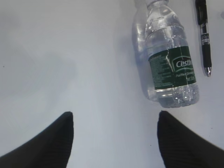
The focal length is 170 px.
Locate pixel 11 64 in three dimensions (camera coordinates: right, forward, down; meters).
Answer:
(-0.170, 0.294, -0.024)

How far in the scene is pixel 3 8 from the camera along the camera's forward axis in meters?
0.30

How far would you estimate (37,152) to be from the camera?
0.07 m

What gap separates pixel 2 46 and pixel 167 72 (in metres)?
0.27

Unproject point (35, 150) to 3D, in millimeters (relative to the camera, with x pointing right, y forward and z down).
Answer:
(-33, 74, 31)

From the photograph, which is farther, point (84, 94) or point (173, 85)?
point (84, 94)

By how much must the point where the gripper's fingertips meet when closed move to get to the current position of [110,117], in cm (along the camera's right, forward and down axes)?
(-0.5, 17.3, 3.4)

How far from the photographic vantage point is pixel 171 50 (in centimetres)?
24.1

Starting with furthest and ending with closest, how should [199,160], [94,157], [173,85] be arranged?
[94,157]
[173,85]
[199,160]

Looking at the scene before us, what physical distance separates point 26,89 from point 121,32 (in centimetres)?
19.0

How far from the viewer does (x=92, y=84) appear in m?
0.29

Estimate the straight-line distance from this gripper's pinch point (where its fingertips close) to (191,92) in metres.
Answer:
0.16

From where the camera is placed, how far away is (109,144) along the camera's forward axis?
292mm

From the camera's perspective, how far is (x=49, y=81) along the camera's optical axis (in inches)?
11.58

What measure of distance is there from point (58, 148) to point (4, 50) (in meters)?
0.27

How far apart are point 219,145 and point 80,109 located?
242mm

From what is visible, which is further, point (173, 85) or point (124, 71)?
point (124, 71)

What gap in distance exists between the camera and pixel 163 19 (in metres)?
0.25

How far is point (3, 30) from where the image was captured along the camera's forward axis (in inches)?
11.64

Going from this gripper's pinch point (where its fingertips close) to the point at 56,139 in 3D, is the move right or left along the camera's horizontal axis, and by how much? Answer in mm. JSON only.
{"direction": "left", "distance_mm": 31}

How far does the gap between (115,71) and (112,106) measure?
60 millimetres

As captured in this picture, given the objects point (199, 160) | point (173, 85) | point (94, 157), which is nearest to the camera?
point (199, 160)

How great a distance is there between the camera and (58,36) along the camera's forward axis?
29.6cm

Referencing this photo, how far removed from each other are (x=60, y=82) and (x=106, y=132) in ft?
0.38

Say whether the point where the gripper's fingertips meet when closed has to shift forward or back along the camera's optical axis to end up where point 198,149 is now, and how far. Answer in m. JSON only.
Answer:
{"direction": "back", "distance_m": 0.047}

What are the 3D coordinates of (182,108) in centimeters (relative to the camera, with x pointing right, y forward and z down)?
(12.1, 29.5, 5.2)
